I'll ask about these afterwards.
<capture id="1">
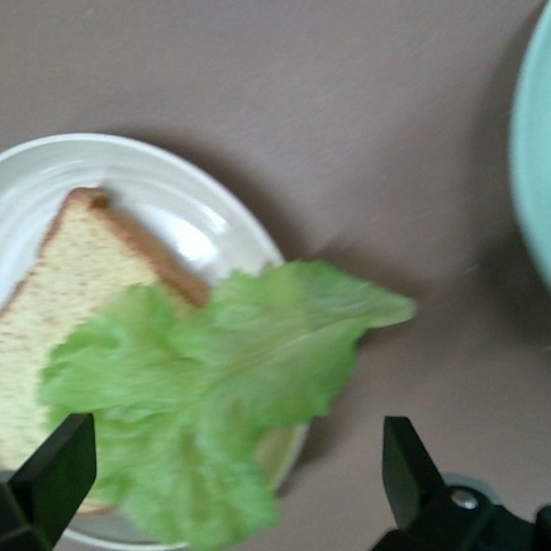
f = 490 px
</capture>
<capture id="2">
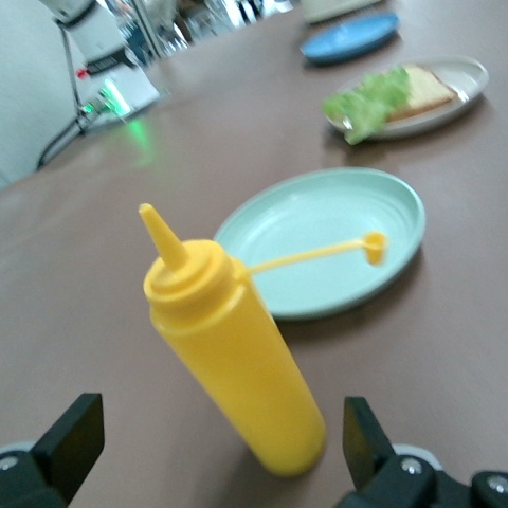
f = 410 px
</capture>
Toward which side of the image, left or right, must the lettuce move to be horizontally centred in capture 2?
Left.
